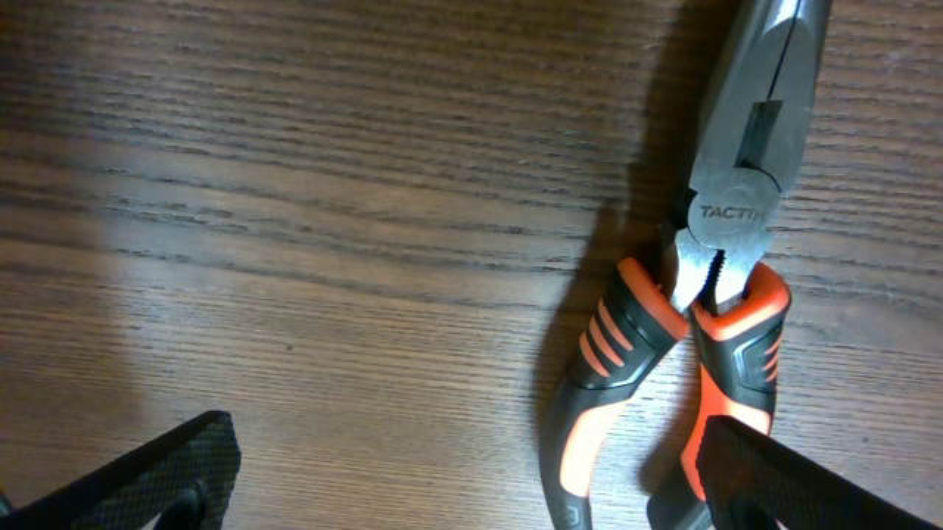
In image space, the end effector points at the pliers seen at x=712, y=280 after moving up.
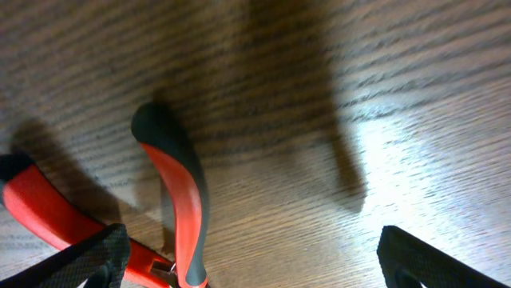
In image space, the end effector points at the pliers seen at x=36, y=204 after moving up.
